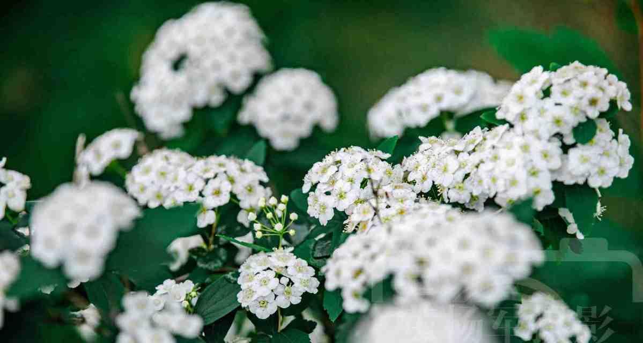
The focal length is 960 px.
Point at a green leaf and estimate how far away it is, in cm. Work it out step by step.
Position in the image: (548, 48)
Edge pixels: (490, 42), (608, 57)
Apparent span = sqrt((608 - 490)^2 + (57 - 42)^2) = 119 px
Real span: about 5.5 cm
Distance = focal length * real span / apparent span = 960 * 5.5 / 119 = 44.4 cm
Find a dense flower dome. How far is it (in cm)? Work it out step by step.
Position in the image: (436, 257)
Edge pixels: (322, 270), (540, 247)
Apparent span = sqrt((540 - 322)^2 + (270 - 247)^2) = 219 px
Real span: about 6.3 cm
Distance = focal length * real span / apparent span = 960 * 6.3 / 219 = 27.6 cm
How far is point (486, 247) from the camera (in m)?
0.27
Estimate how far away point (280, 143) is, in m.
0.48
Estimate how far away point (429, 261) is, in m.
0.27
